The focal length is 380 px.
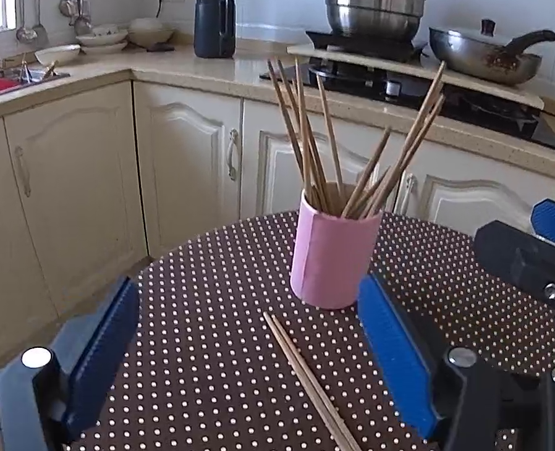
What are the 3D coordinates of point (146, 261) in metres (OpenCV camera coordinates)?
(-0.485, 0.140, 1.364)

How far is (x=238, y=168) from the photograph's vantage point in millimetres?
971

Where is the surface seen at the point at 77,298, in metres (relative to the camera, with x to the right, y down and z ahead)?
(-0.640, 0.251, 1.100)

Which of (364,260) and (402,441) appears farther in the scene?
(364,260)

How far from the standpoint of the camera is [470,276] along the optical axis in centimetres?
43.2

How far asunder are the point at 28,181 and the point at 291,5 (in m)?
1.091

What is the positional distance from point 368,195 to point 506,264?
25.6 cm

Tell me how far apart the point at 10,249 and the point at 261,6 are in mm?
1232

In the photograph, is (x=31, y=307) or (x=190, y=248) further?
(x=31, y=307)

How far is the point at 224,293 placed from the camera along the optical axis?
1.280ft

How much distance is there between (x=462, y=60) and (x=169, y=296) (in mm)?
788

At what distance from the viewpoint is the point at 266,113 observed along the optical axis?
85.1 centimetres

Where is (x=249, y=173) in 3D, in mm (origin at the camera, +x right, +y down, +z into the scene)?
(-70, -131, 961)

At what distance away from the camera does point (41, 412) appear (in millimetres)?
57

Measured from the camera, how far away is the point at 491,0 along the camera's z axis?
2.966 ft

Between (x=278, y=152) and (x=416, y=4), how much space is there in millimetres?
528

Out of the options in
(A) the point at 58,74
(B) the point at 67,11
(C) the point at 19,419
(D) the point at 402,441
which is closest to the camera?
(C) the point at 19,419

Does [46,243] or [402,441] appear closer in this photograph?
[402,441]

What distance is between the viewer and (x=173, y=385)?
290mm

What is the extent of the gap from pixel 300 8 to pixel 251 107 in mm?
663

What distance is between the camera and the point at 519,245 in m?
0.110

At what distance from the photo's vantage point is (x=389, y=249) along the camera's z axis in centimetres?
47.5

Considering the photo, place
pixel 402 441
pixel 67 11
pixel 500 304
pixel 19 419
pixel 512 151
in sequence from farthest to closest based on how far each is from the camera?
1. pixel 67 11
2. pixel 512 151
3. pixel 500 304
4. pixel 402 441
5. pixel 19 419
